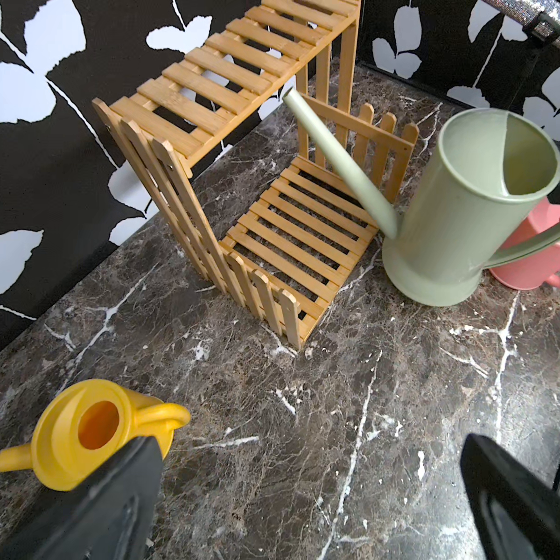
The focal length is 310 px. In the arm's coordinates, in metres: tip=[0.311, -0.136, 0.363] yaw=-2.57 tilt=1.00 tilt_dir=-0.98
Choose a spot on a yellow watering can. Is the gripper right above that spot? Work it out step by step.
Yellow watering can: at (97, 415)
Spot straight below the gripper: (319, 462)
Error right in the picture ≈ -0.230 m
Error up in the picture ≈ 0.040 m
Picture right, in the arm's axes = (cos(yaw), sin(yaw)) = (cos(-2.57), sin(-2.57)) = (-0.841, -0.541)
Picture up, in the arm's axes = (-sin(yaw), cos(yaw)) = (0.541, -0.841)
Move = error right × picture right + error up × picture up = -0.230 × (-0.841, -0.541) + 0.040 × (0.541, -0.841) = (0.215, 0.091) m
Target = tip + move = (0.311, -0.136) + (0.215, 0.091) = (0.526, -0.045) m
Length of the move = √(0.215² + 0.091²) = 0.233 m
Lined up (within 0.02 m)? 0.233 ≥ 0.02, so no
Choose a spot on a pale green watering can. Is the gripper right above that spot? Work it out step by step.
Pale green watering can: at (492, 171)
Spot straight below the gripper: (319, 462)
Error right in the picture ≈ 0.193 m
Error up in the picture ≈ 0.249 m
Picture right, in the arm's axes = (cos(yaw), sin(yaw)) = (cos(-2.57), sin(-2.57)) = (-0.841, -0.541)
Picture up, in the arm's axes = (-sin(yaw), cos(yaw)) = (0.541, -0.841)
Move = error right × picture right + error up × picture up = 0.193 × (-0.841, -0.541) + 0.249 × (0.541, -0.841) = (-0.028, -0.314) m
Target = tip + move = (0.311, -0.136) + (-0.028, -0.314) = (0.283, -0.450) m
Length of the move = √((-0.028)² + (-0.314)²) = 0.315 m
Lined up (within 0.02 m)? 0.315 ≥ 0.02, so no
